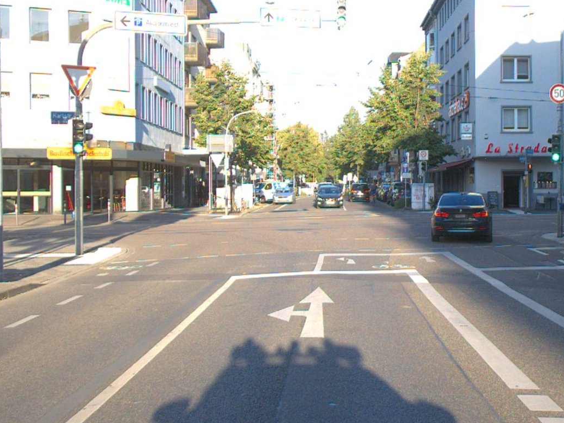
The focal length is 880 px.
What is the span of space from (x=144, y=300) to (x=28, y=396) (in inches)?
226

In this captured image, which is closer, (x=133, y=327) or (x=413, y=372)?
(x=413, y=372)

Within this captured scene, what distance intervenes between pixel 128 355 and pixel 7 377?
109cm

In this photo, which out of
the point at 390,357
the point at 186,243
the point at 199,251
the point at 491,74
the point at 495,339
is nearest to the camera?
the point at 390,357

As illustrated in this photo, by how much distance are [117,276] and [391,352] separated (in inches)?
370

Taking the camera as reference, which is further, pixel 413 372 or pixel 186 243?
pixel 186 243

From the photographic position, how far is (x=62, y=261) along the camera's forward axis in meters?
20.0

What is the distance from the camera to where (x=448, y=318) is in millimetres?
10425

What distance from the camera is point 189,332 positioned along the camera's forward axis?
978cm

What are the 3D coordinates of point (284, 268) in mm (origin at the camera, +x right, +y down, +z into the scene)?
(44, 1022, 16542)

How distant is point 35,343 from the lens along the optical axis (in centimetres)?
972

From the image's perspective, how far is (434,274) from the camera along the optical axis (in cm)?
1562

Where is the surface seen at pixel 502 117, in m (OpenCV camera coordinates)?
(14.16, -5.74, 55.74)

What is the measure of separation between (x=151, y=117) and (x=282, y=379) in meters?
46.2

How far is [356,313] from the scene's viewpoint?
35.6 ft

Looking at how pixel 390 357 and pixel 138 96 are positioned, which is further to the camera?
pixel 138 96

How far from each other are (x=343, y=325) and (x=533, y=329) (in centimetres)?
214

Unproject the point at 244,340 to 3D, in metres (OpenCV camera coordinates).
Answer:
(-0.38, 1.24, 9.05)

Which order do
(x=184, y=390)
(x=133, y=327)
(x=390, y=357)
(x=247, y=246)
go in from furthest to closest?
(x=247, y=246), (x=133, y=327), (x=390, y=357), (x=184, y=390)

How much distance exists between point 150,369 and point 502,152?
4879 cm

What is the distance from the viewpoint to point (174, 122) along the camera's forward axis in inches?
2358

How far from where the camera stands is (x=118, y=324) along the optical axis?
424 inches

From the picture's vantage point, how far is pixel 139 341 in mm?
9409
